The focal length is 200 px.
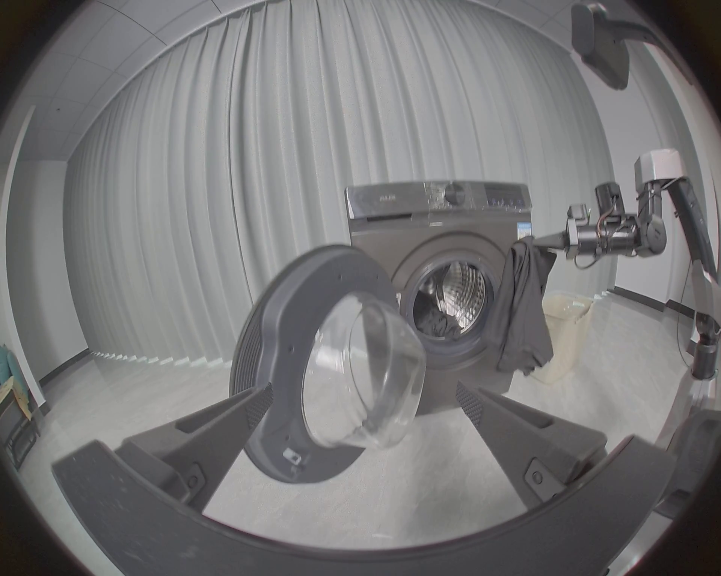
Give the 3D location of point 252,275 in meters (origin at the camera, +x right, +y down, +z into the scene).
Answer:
(-0.604, -0.069, 1.011)

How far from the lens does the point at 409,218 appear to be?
0.494 meters

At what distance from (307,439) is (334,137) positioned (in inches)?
46.92

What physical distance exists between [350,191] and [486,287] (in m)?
0.521

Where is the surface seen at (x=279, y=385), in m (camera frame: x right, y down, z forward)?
(-0.092, 0.113, 0.199)

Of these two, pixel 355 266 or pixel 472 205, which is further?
pixel 472 205

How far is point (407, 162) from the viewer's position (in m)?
0.915

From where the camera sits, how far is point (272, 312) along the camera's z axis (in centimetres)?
20.7

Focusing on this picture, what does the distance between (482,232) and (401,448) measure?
0.763 metres

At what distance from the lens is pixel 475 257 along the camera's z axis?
0.528 meters

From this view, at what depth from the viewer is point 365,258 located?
0.363 m

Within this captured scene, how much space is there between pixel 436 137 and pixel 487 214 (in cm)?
72.8

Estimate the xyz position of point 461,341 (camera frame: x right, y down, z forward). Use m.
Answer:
(0.354, 0.188, 0.621)

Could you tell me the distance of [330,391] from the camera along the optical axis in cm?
24.4

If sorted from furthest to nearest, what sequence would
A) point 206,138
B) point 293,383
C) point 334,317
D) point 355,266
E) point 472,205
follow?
point 206,138 → point 472,205 → point 355,266 → point 334,317 → point 293,383

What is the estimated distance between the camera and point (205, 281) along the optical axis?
3.318 feet

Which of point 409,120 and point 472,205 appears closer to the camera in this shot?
point 472,205

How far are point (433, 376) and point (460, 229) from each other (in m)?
0.490

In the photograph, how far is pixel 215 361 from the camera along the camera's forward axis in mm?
1140

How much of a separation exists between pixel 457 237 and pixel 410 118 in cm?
86.9

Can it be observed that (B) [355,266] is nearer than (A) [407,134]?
Yes

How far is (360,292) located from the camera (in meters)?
0.350

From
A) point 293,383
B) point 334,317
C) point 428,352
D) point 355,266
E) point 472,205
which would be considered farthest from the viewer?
point 428,352
